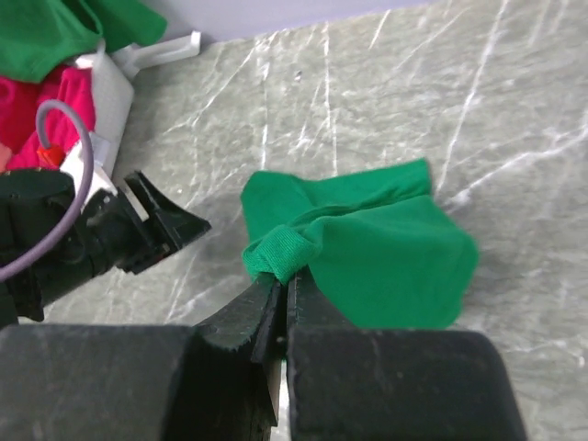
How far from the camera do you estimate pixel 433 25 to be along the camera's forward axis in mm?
463

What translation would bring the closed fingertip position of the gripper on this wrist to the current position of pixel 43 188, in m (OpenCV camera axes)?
(-0.198, -0.042, 0.132)

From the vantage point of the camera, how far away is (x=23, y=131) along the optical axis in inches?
25.50

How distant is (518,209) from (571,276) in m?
0.078

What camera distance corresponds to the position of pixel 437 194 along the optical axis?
40.8cm

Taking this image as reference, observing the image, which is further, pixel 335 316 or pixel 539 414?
pixel 539 414

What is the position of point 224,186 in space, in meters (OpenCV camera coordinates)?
(-0.114, -0.049, 0.536)

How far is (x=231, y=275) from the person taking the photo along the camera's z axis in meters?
0.491

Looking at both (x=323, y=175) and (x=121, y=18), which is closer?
(x=323, y=175)

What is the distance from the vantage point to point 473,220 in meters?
0.387

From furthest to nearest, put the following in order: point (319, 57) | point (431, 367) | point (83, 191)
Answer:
point (319, 57) > point (83, 191) > point (431, 367)

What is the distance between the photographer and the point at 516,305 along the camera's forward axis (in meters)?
0.351

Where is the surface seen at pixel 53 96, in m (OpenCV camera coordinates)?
(-0.444, -0.221, 0.640)

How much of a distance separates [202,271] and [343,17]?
1.377 feet

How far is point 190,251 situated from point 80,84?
295 mm

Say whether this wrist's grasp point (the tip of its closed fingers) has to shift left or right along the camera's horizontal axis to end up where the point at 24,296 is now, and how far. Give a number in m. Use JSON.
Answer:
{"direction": "left", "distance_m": 0.230}

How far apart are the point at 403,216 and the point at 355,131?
0.578ft

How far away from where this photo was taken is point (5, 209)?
26.6 cm

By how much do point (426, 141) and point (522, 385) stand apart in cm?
27.1

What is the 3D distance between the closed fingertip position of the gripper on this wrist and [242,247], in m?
0.356

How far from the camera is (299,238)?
0.130 meters

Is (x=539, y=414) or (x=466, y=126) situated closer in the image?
(x=539, y=414)

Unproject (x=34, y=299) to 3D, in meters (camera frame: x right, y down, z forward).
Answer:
(-0.228, 0.069, 0.305)

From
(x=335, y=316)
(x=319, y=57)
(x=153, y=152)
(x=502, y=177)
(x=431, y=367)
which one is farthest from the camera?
(x=153, y=152)

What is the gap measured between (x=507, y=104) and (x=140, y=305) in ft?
1.840

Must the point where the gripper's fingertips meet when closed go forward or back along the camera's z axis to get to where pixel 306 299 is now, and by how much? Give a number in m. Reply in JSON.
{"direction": "back", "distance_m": 0.054}

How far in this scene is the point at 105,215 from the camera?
36.9 cm
